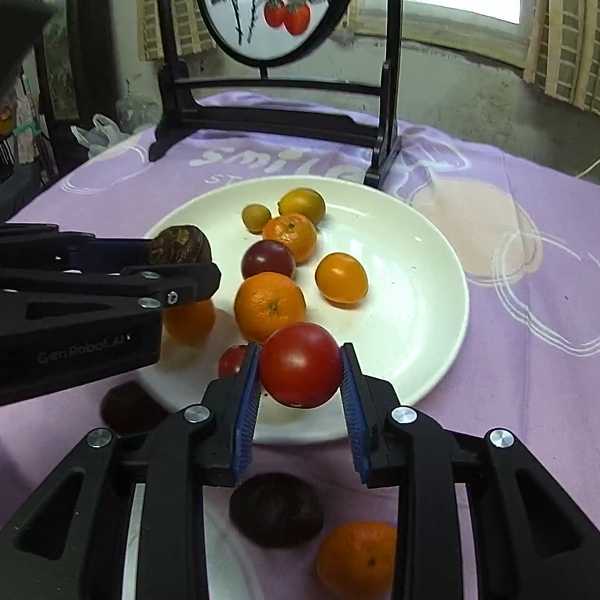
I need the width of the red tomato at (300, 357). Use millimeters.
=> 28 mm, roughly.
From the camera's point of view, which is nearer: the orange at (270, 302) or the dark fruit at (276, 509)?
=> The closer one is the dark fruit.
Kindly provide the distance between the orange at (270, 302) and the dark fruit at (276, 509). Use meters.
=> Just about 0.115 m.
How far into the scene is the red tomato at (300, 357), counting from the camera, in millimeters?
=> 103 mm, roughly.
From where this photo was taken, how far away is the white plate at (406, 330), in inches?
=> 8.5 in.
